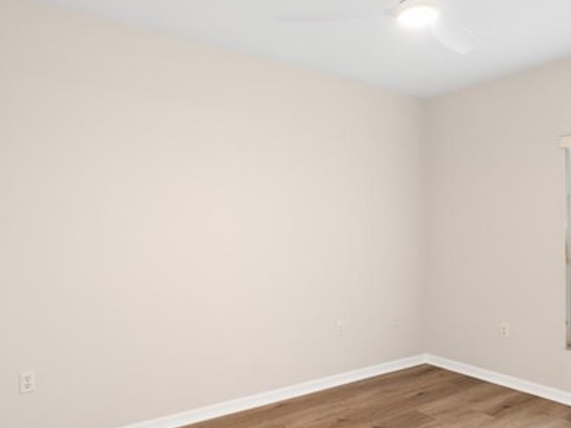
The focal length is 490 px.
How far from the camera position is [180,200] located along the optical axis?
3216 millimetres

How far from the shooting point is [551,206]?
353 cm

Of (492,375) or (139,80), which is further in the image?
(492,375)

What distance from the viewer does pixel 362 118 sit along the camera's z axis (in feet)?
13.7

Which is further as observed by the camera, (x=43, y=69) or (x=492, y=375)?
(x=492, y=375)

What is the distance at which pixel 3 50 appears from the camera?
8.89 ft

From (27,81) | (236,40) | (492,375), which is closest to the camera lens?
(27,81)

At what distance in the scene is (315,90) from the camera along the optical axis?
388 centimetres

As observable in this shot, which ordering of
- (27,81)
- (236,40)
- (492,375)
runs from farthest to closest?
(492,375), (236,40), (27,81)

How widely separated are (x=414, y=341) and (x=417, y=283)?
547 millimetres

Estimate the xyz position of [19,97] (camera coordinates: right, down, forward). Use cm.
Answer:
(-142, -62, 274)

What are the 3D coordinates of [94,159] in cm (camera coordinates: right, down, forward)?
(-111, -31, 294)

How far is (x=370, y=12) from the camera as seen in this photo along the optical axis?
9.09 ft

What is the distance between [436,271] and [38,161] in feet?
10.9

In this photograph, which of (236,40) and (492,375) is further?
(492,375)

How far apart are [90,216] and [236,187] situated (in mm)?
974

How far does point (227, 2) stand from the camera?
2743 millimetres

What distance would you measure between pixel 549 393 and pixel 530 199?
1.48 metres

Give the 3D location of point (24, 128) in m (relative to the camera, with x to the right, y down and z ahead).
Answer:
(-1.40, -0.46, 2.74)

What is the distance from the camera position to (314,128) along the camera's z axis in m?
3.87

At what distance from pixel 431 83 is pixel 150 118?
235cm

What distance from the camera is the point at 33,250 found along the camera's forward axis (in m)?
2.74

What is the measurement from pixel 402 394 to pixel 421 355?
36.2 inches
